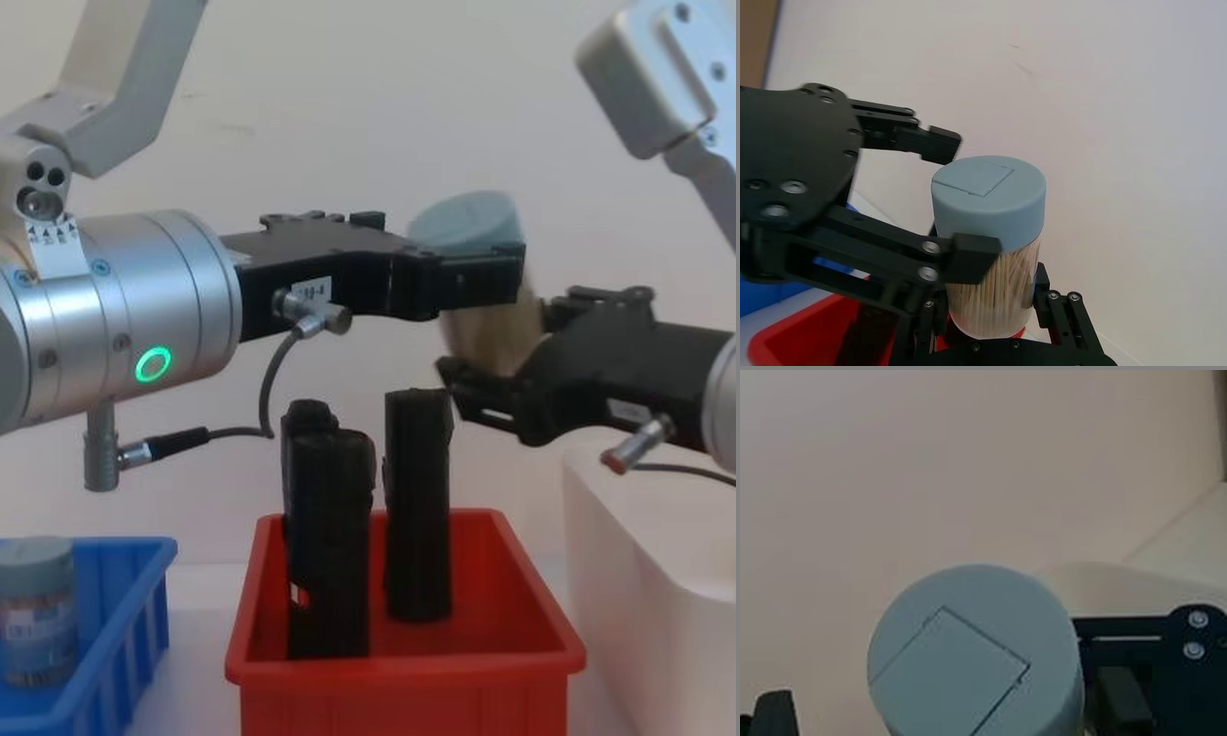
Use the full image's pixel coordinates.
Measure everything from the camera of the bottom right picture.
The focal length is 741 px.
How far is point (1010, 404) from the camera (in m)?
0.642
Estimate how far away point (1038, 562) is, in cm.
68.4
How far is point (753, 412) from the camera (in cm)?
48.5
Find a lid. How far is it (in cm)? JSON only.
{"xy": [973, 669], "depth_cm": 16.5}
